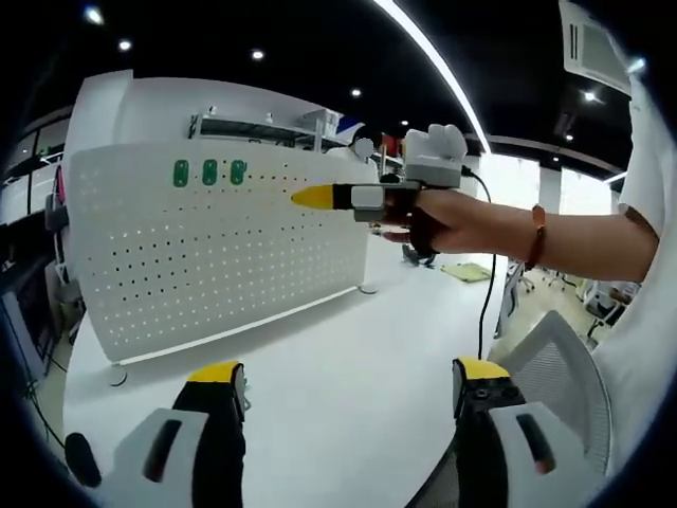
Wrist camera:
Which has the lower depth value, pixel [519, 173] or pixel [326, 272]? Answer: It's pixel [326, 272].
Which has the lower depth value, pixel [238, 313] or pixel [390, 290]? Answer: It's pixel [238, 313].
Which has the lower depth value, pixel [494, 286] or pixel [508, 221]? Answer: It's pixel [508, 221].
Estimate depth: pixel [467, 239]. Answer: About 20.5 centimeters from the camera.
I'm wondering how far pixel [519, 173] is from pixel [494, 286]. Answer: Approximately 537.1 centimeters.
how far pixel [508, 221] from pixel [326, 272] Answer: It comes to 45.1 centimeters.
